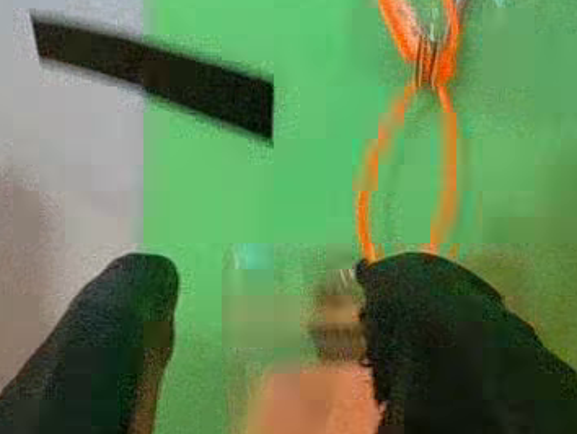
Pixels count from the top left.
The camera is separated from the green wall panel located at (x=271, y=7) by 0.159 m.
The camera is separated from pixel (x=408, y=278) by 0.091 m.
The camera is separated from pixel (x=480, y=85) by 0.130 m.
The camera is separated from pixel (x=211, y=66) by 0.179 m.
